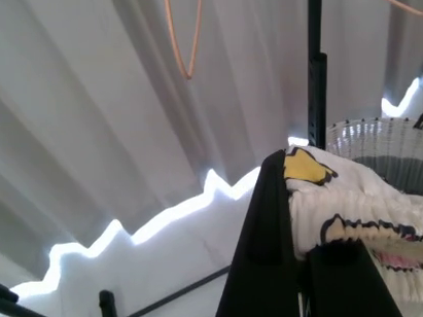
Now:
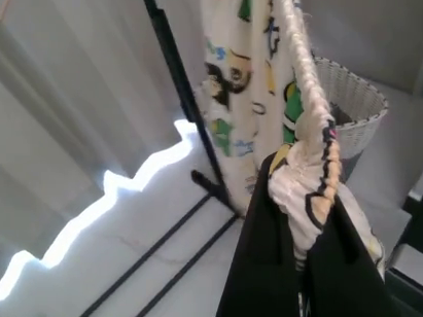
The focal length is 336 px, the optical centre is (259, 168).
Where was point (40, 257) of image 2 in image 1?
[131, 233]
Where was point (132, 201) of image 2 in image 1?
[225, 207]
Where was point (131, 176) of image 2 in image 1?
[231, 183]
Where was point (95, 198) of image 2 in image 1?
[194, 194]
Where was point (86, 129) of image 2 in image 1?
[206, 130]
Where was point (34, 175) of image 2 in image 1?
[149, 160]
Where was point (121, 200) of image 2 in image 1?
[216, 202]
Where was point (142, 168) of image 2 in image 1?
[244, 178]
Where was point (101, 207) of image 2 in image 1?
[196, 204]
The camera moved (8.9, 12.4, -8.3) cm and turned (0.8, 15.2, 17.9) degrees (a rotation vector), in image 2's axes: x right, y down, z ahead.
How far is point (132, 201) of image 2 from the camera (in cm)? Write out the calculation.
Same point in image 1: (225, 207)
Lens distortion: small
Without the rotation = (225, 207) rotated by (-0.8, -15.2, -17.9) degrees = (147, 238)
Shift in y = 238 - 201 = 37 px
Pixels from centre = 238 - 168 = 70 px
Depth = (focal length * move down - pixels from centre * move ahead) / shift = (336 * 12.4 - 70 * (-8.3)) / 37 = (4166.4 - (-581)) / 37 = 4747.4 / 37 = 128.3 cm
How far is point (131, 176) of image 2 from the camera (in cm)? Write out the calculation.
Same point in image 1: (231, 183)
Lens distortion: small
Without the rotation = (231, 183) rotated by (-0.8, -15.2, -17.9) degrees = (146, 211)
Shift in y = 211 - 176 = 35 px
Pixels from centre = 211 - 168 = 43 px
Depth = (focal length * move down - pixels from centre * move ahead) / shift = (336 * 12.4 - 43 * (-8.3)) / 35 = (4166.4 - (-356.9)) / 35 = 4523.3 / 35 = 129.2 cm
